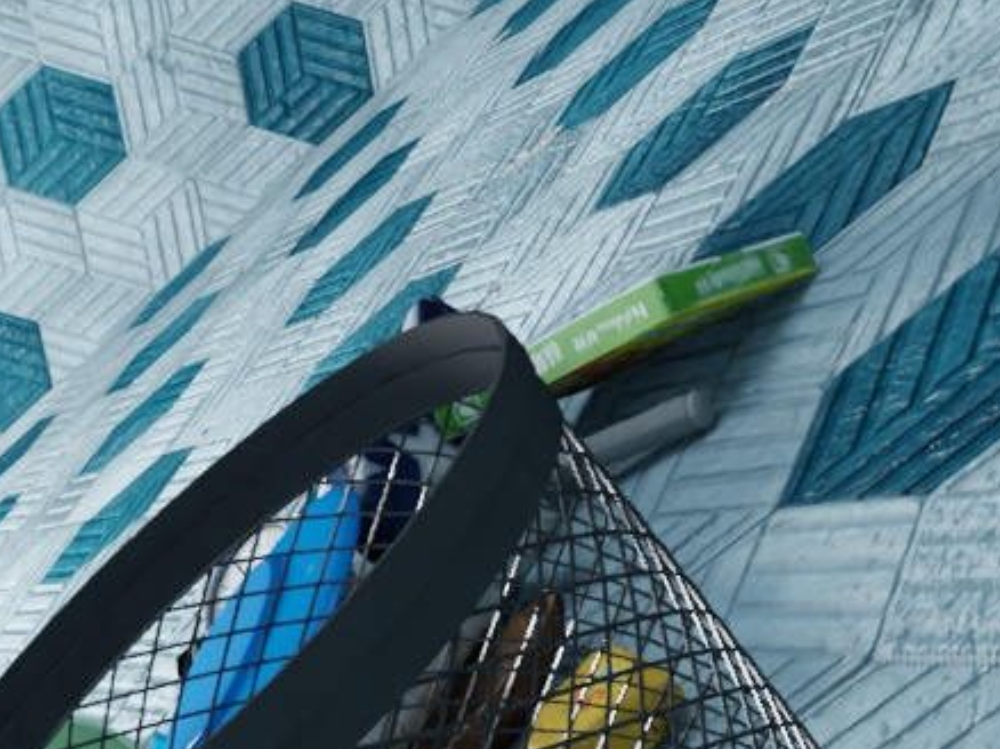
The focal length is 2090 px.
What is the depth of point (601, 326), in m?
1.089
